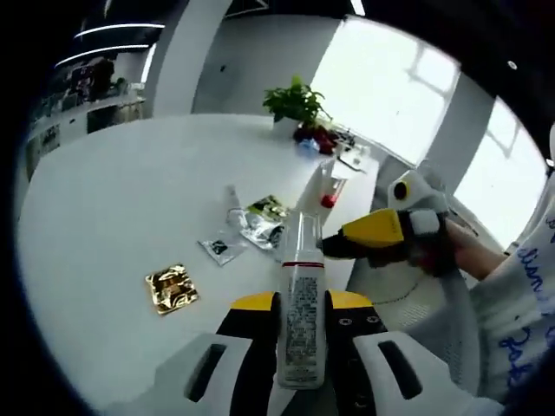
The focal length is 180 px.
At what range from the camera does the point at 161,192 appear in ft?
1.027

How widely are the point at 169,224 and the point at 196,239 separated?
62 mm

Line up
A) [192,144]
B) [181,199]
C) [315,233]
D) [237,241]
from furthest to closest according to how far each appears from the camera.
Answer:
[192,144] > [181,199] > [237,241] > [315,233]

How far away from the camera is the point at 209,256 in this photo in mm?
254

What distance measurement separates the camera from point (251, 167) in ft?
1.774

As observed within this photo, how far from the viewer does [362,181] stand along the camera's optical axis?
2.763 feet

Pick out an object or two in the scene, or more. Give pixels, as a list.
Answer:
- clear bottle [301, 321]

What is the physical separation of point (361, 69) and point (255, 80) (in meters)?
1.490

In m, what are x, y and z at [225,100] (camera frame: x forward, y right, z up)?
(2.403, -1.127, 1.840)

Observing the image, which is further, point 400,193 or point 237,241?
point 237,241

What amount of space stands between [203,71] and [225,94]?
80.9cm

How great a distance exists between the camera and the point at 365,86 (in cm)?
172.8

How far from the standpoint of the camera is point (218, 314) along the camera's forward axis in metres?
0.190

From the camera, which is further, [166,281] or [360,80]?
[360,80]

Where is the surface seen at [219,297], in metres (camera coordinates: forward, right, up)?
(0.210, -0.100, -0.110)

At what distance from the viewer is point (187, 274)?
0.215m

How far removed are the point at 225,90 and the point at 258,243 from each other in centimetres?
305.1

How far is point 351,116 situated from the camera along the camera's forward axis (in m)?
1.981
